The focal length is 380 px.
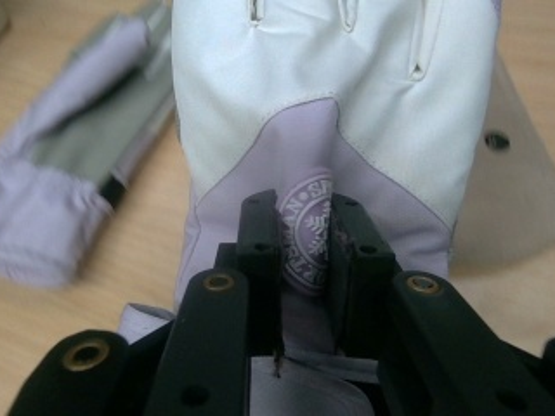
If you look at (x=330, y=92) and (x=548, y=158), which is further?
(x=548, y=158)

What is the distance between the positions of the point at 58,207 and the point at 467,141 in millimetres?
211

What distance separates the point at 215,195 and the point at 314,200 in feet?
0.11

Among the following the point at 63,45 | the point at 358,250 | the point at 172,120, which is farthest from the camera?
the point at 63,45

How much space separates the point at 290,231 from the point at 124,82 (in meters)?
0.23

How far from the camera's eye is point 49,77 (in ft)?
1.05

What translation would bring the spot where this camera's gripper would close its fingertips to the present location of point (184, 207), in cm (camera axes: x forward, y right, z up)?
(13.1, -6.4, 0.7)

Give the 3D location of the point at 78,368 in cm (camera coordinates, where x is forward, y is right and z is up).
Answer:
(5.2, -2.8, -2.3)

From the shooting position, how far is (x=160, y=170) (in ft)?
0.85

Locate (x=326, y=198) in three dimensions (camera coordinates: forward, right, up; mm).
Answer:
(95, 12, 2)

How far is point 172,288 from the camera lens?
0.22 meters

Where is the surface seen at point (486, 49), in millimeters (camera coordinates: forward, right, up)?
(109, 59, 45)

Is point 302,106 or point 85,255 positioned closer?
point 302,106

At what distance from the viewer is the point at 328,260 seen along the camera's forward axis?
93 mm

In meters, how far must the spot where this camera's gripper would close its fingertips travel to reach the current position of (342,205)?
0.02

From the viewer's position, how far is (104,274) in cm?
22.3

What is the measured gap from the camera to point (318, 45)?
0.09m

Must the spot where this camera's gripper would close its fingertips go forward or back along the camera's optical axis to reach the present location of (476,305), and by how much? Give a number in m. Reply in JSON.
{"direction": "forward", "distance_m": 0.088}

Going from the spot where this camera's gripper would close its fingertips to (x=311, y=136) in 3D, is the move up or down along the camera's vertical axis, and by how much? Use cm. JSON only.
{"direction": "up", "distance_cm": 2.4}

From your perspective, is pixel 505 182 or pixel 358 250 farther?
pixel 505 182

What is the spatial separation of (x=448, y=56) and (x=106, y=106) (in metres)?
0.23

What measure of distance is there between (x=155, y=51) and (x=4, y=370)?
0.784 feet

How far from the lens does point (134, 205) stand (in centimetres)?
24.7

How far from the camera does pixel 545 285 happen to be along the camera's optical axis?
20.4cm

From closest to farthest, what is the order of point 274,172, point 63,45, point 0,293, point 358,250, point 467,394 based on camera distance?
point 467,394
point 358,250
point 274,172
point 0,293
point 63,45

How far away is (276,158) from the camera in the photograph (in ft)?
0.31

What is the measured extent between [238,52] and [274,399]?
80 millimetres
